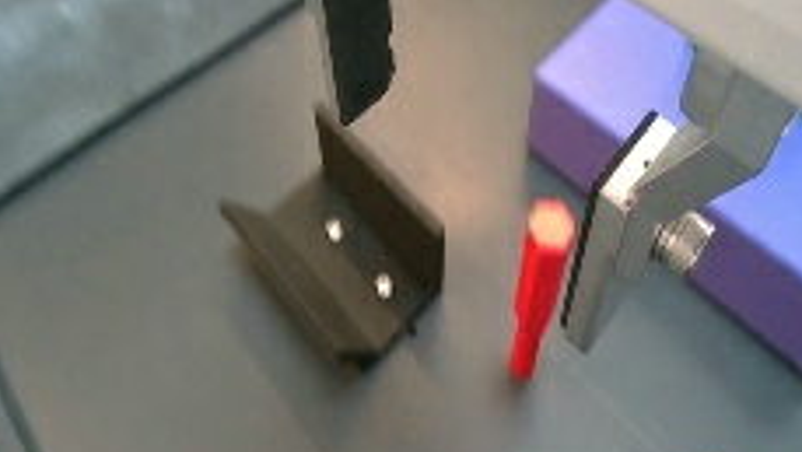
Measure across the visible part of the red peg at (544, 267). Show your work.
Actual size ~ 10.1 cm
Edge pixels: (526, 381), (556, 202)
Size in the image = sqrt((556 - 526)**2 + (381 - 202)**2) = 181 px
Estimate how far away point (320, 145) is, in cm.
38.8
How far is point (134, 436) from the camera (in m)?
0.318
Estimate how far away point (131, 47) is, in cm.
43.0
